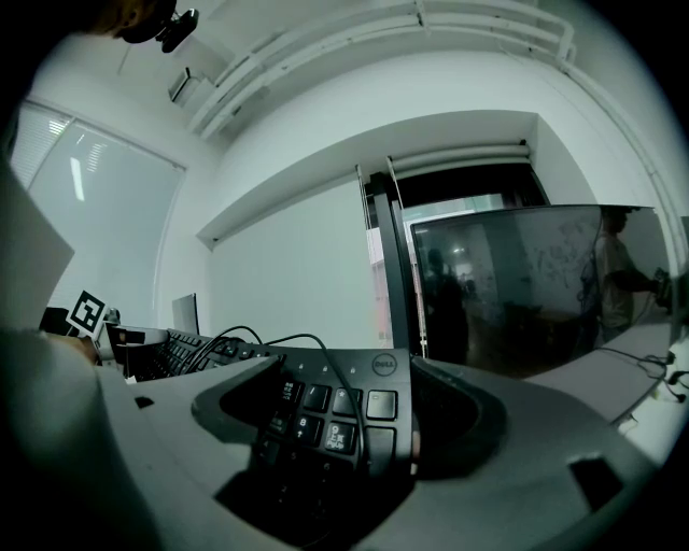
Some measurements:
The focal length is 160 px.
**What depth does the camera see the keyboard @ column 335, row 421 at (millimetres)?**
75

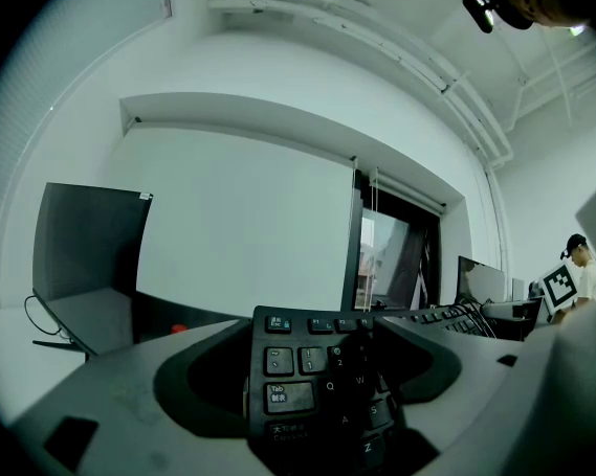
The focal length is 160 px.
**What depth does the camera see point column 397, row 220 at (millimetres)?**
982

